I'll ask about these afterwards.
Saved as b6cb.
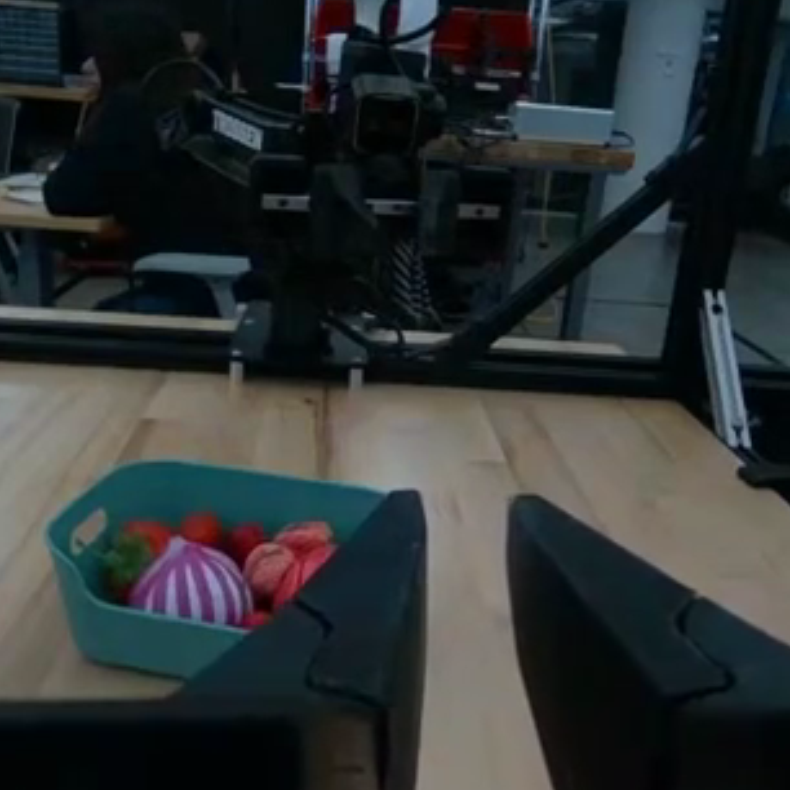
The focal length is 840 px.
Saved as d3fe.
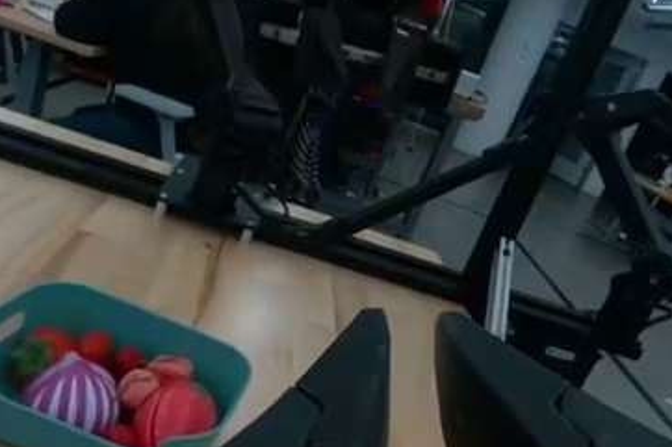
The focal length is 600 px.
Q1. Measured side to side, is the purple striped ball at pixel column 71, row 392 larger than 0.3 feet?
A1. no

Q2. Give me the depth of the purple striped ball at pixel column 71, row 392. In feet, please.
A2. approx. 1.1 feet

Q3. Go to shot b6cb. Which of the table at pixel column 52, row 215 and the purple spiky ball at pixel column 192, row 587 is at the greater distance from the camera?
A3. the table

